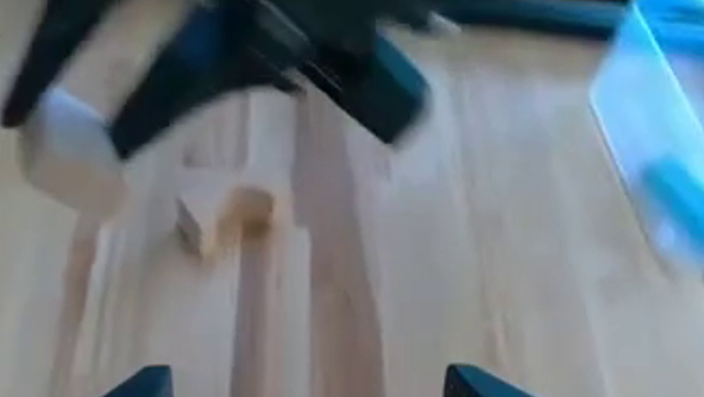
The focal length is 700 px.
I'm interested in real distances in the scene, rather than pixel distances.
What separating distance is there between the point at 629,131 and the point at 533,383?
23.1 cm

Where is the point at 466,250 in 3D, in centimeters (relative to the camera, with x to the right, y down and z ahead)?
(7.3, 3.5, 47.1)

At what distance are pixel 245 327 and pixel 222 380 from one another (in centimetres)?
3.7

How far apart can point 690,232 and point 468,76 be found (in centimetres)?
19.6

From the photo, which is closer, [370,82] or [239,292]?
[370,82]

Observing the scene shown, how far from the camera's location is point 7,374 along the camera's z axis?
34.7 cm

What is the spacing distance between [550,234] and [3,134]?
375 mm

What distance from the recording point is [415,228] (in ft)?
1.55

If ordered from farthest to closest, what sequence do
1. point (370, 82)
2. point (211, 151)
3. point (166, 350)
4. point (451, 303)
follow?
point (211, 151)
point (451, 303)
point (166, 350)
point (370, 82)

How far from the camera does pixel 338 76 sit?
0.25 meters

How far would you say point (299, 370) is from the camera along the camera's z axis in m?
0.39

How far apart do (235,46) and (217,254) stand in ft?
0.71

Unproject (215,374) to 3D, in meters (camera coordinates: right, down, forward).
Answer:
(-0.077, 0.099, 0.377)

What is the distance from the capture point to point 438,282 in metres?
0.45

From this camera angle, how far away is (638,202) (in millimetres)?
532

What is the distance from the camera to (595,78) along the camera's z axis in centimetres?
60.2

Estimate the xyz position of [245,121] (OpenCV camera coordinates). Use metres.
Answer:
(-0.077, -0.054, 0.498)

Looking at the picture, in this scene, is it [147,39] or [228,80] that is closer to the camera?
[228,80]

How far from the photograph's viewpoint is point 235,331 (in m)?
0.40

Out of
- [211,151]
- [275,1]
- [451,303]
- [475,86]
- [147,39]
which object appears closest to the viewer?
[275,1]

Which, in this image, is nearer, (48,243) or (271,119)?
(48,243)

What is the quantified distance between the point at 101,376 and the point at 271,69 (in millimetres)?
214

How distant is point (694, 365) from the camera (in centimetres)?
45.5
